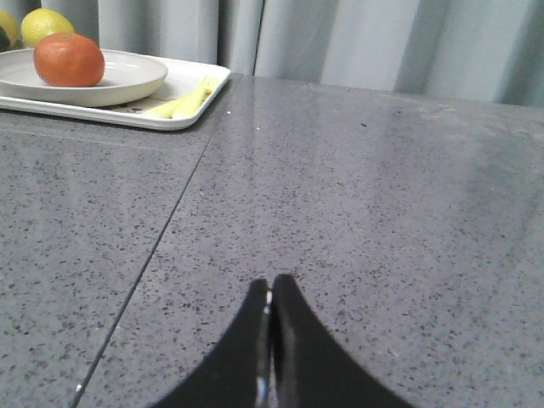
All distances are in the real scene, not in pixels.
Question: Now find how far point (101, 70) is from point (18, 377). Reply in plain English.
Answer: My estimate is 39.3 centimeters.

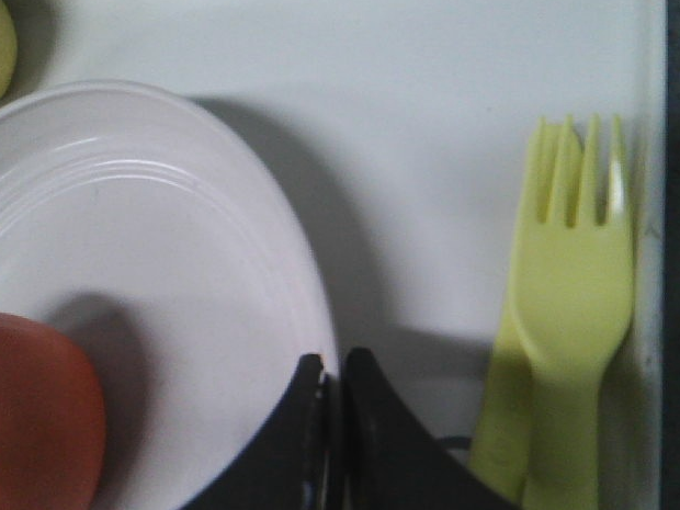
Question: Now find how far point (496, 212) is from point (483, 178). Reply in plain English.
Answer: My estimate is 0.9 centimeters.

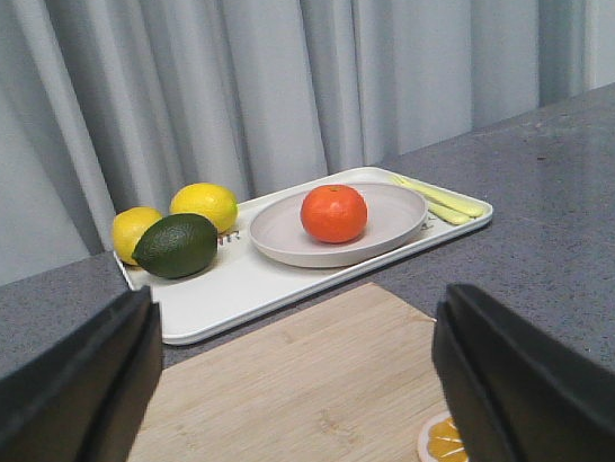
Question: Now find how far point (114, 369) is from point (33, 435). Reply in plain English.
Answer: My estimate is 2.8 centimeters.

